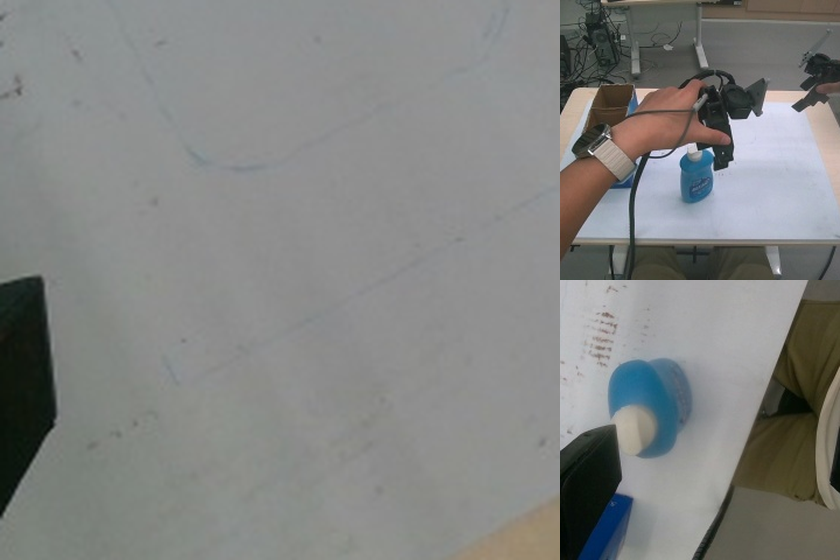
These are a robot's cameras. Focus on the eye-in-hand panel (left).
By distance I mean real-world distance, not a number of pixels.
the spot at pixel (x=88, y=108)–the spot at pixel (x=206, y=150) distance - 2.3 inches
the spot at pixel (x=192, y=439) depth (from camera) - 11.4 inches
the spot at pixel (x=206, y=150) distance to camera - 11.9 inches
